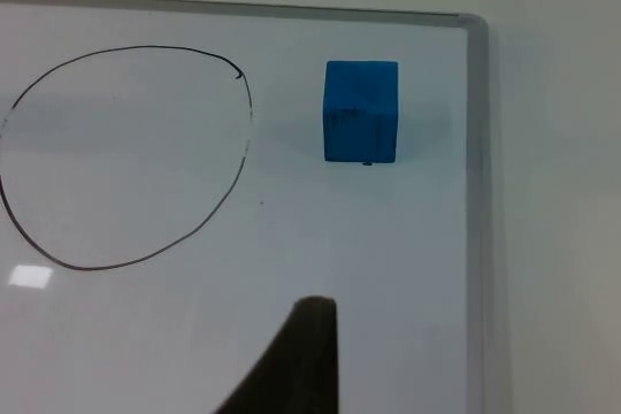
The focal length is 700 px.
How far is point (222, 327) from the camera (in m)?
0.404
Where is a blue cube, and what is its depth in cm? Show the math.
Location: (361, 109)
Endpoints: (361, 61), (361, 162)
Apparent size = 162 - 61 = 101 px
True size ≈ 6.9 cm
Depth = focal length × true size / apparent size = 700 × 6.9 / 101 = 47.8 cm
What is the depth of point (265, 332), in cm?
40.1
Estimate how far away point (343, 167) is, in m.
0.481
